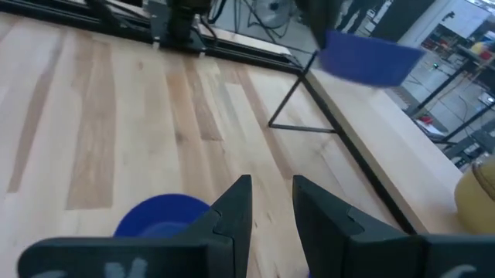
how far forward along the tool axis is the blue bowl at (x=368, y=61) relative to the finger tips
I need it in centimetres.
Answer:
17.7 cm
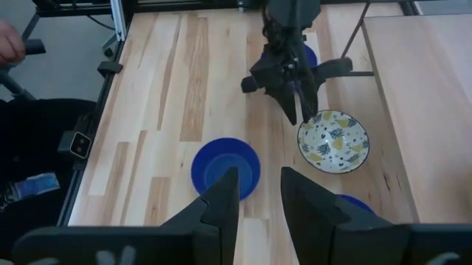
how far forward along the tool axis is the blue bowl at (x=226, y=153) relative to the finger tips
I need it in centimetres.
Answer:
31.5 cm
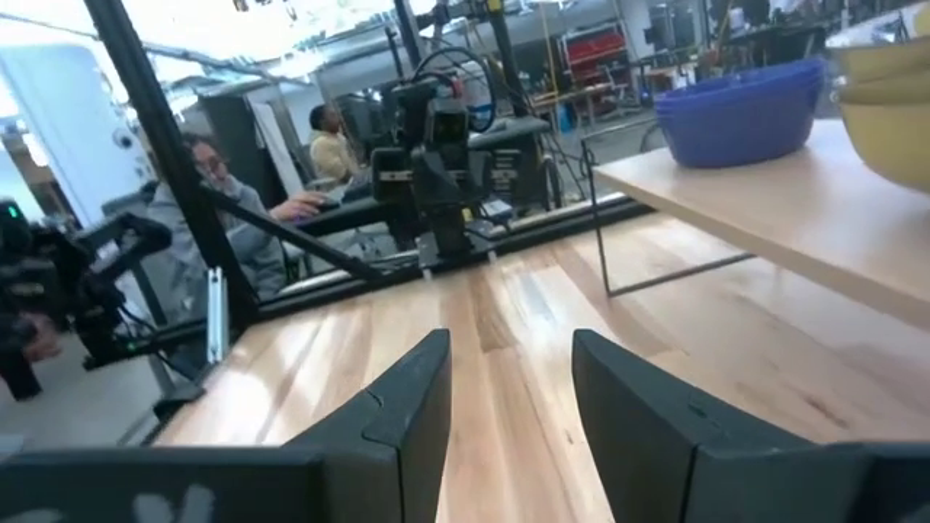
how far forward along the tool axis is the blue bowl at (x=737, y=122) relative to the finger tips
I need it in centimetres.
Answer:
25.4 cm
